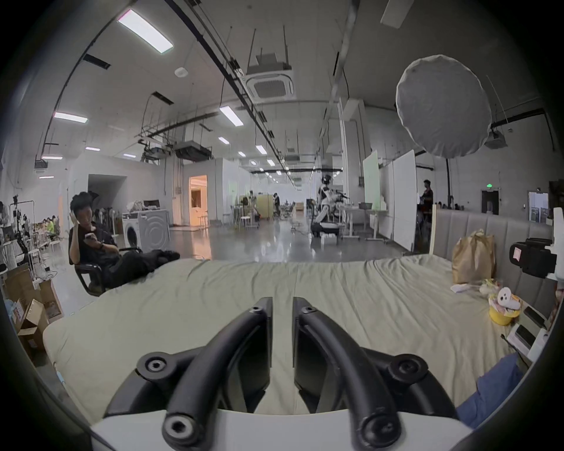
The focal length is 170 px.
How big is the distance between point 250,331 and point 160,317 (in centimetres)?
62.7

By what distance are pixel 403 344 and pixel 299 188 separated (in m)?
7.32

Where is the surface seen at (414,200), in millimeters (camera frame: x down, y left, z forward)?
(-438, -2226, 2212)

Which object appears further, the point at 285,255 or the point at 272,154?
the point at 272,154

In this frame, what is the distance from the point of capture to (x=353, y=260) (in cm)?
245.9

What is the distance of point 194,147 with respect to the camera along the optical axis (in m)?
5.58

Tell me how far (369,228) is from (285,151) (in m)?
5.35

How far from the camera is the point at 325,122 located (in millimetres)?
5823

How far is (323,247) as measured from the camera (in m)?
3.28

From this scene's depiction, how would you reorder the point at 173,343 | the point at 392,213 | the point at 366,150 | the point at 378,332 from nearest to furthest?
the point at 173,343 → the point at 378,332 → the point at 392,213 → the point at 366,150

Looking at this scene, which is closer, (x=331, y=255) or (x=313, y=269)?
(x=313, y=269)

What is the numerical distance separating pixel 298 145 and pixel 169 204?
640.3cm

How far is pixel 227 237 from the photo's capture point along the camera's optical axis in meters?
4.51

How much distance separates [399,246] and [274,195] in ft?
17.70

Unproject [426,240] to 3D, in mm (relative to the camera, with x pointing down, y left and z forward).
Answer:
(329, -3448, 3002)

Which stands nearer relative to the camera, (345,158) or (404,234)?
(404,234)

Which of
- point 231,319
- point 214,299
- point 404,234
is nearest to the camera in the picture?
point 231,319

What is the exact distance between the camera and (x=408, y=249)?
2.47 metres

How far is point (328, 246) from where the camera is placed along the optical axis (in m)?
3.35

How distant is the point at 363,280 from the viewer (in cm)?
74.3

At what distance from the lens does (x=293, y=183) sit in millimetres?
7175

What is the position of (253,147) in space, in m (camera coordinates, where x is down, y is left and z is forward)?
(-3.789, 1.377, 7.383)

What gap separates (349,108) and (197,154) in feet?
19.37
